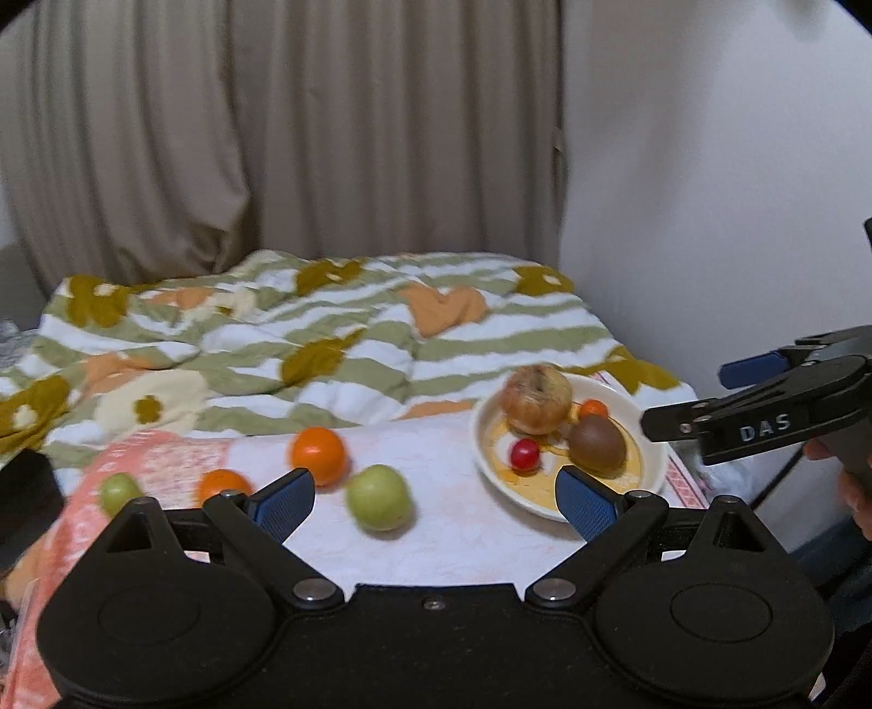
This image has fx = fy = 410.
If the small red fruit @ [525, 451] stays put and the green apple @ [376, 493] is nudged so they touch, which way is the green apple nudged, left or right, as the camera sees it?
Right.
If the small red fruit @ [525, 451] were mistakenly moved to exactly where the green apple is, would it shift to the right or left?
Left.
